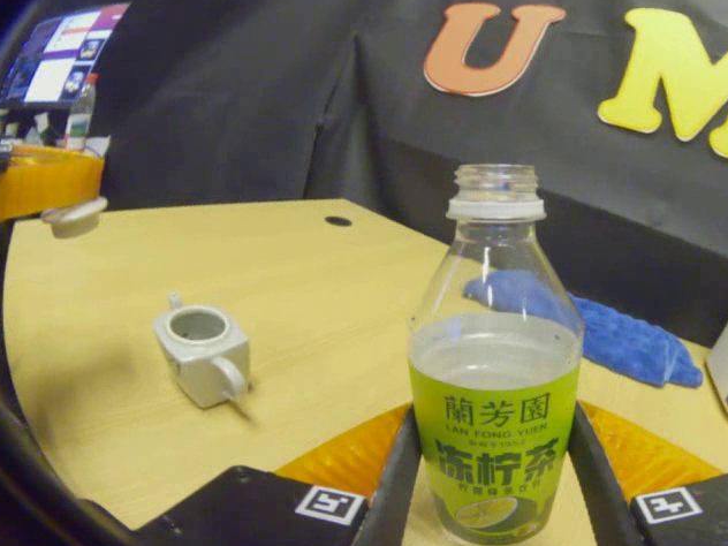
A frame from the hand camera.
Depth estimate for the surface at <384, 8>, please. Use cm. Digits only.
86.7
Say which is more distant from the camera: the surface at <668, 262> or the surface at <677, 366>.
surface at <668, 262>
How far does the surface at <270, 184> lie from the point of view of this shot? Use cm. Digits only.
104.5
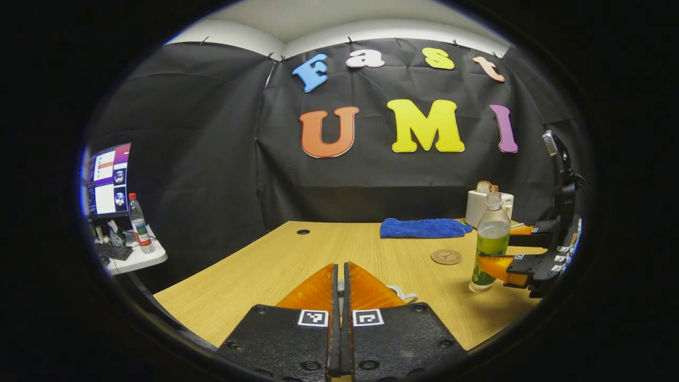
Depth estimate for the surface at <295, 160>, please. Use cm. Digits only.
83.3
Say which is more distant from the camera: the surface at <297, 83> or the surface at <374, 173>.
surface at <297, 83>
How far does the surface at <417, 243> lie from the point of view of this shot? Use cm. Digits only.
47.7
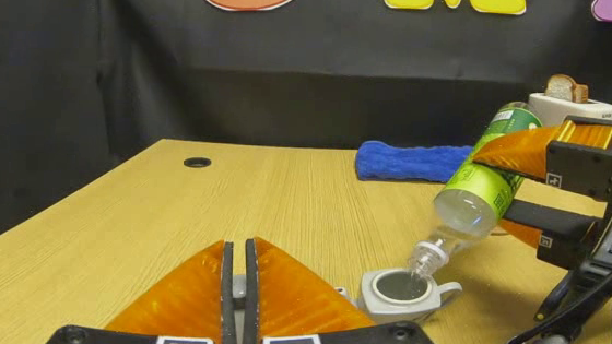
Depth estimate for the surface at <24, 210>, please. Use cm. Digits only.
66.8
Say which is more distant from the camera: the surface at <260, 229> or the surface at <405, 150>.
surface at <405, 150>
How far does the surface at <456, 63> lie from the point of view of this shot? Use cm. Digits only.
67.7
